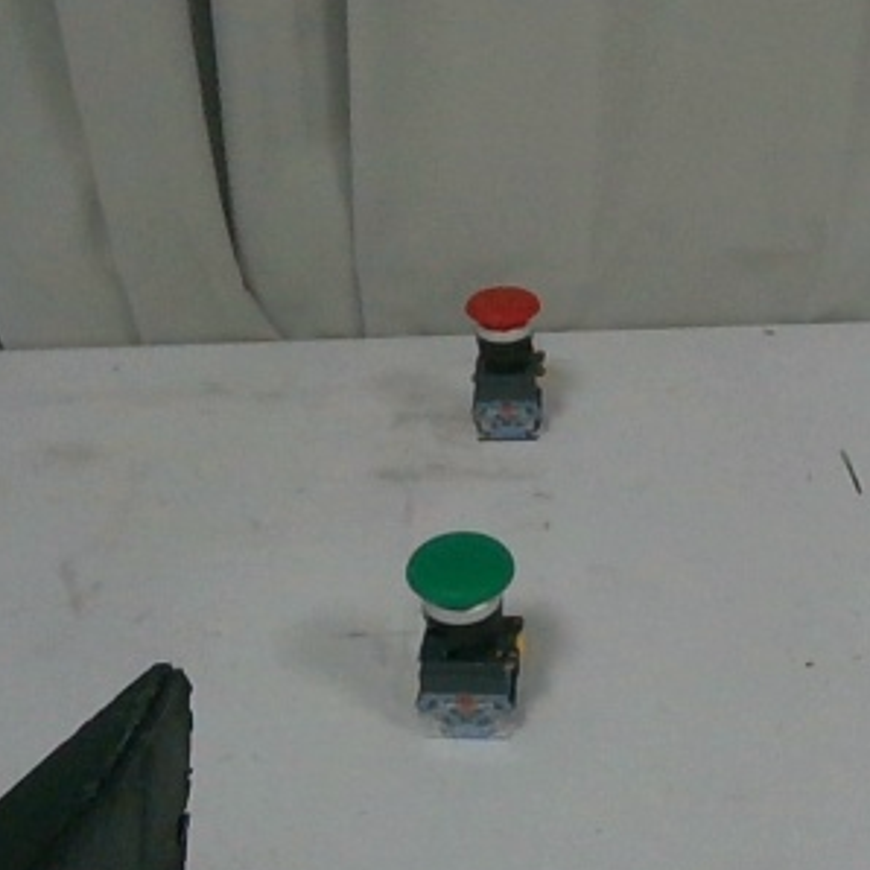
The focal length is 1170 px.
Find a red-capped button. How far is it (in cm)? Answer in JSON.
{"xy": [497, 308], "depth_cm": 57.8}
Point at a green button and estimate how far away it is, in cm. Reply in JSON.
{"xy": [456, 570], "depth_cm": 40.1}
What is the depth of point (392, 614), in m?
0.494
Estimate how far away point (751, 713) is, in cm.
44.2
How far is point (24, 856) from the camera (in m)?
0.074
